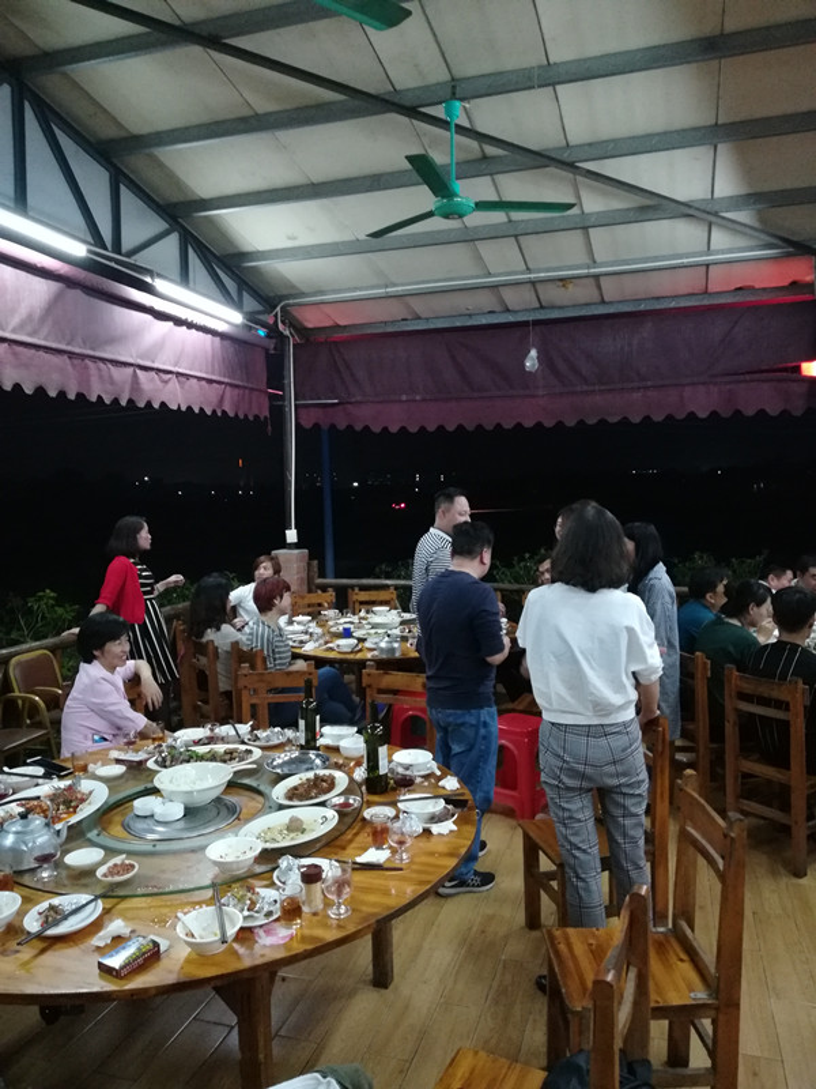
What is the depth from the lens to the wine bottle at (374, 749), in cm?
273.9
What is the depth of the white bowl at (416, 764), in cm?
294.8
